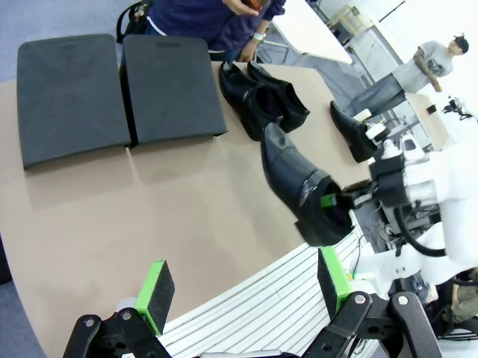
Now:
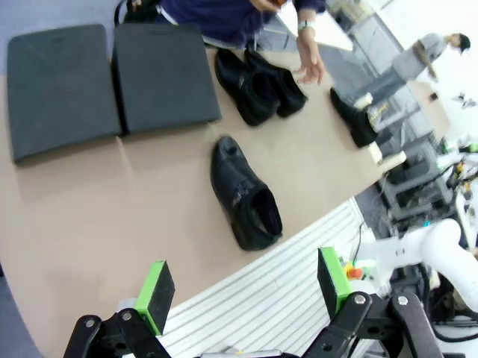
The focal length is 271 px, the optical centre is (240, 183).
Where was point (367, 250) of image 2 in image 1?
[366, 263]
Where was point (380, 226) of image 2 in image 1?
[378, 241]
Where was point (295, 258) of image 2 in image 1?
[296, 270]
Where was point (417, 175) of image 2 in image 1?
hidden
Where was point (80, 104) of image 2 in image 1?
[90, 113]
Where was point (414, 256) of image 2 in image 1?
[412, 266]
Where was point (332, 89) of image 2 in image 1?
[332, 102]
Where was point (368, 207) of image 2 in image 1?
[366, 222]
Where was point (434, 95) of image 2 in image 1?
[432, 107]
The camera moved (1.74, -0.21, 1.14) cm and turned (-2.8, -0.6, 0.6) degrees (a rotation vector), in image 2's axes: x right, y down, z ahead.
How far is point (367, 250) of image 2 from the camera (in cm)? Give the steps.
Same point in image 1: (366, 263)
Lens distortion: too large to triangulate
Depth by eye ≈ 90.8 cm
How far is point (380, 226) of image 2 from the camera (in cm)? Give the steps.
Same point in image 1: (378, 241)
Lens distortion: too large to triangulate
Depth by eye ≈ 246.1 cm
